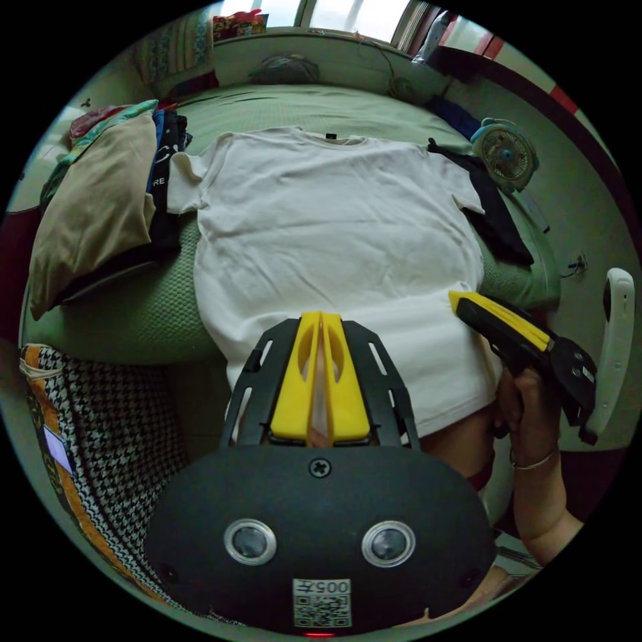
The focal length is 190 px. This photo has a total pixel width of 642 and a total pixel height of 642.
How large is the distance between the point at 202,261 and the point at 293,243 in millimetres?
156

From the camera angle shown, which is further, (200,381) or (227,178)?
(200,381)

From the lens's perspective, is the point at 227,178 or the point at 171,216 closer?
the point at 171,216

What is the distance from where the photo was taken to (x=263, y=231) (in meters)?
0.282

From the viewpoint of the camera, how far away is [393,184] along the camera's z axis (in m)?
0.346

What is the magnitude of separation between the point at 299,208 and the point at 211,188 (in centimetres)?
20.0

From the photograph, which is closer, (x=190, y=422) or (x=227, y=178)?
(x=227, y=178)

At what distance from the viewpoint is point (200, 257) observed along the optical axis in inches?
10.32

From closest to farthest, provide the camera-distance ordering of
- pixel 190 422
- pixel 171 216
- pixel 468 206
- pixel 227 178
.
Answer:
pixel 171 216 < pixel 227 178 < pixel 468 206 < pixel 190 422

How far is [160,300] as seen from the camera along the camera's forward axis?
0.246 meters

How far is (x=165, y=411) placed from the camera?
56.0 centimetres

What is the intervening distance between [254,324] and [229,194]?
267 mm

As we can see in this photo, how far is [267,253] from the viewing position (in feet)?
0.917

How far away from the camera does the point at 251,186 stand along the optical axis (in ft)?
0.957

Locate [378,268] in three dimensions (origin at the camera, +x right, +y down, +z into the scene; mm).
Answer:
(91, -95, 296)

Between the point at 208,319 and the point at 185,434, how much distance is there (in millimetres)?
808

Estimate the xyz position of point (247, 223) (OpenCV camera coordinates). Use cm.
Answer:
(-13.2, -17.6, 28.0)

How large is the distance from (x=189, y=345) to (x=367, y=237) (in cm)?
36.2

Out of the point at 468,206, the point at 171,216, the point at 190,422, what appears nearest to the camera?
the point at 171,216

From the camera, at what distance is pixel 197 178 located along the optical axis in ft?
0.890

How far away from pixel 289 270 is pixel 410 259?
21.6 centimetres

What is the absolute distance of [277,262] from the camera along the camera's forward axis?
0.917ft

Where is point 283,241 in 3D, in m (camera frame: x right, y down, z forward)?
(-0.065, -0.137, 0.284)
